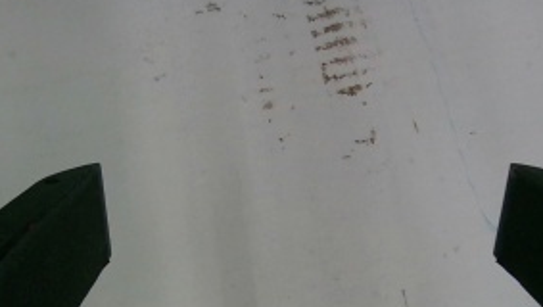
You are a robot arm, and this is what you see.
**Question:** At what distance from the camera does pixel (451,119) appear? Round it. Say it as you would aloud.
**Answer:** Twenty-seven centimetres.

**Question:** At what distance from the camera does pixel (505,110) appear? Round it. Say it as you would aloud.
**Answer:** Twenty-eight centimetres.

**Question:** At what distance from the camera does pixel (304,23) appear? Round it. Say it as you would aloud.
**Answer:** Twenty-seven centimetres.

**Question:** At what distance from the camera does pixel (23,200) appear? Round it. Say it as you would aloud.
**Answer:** Eight centimetres.

